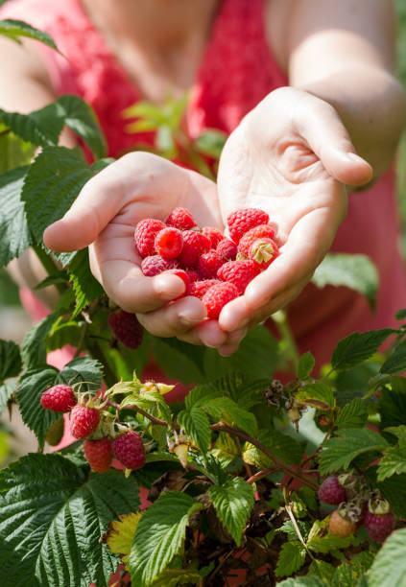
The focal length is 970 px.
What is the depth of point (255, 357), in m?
0.535
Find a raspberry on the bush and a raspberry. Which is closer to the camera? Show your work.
Raspberry on the bush: at (130, 450), depth: about 38.1 cm
Raspberry: at (245, 222), depth: about 48.7 cm
Depths: 38.1 < 48.7
Closer: raspberry on the bush
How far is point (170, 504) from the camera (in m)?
0.377
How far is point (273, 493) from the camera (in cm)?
40.7
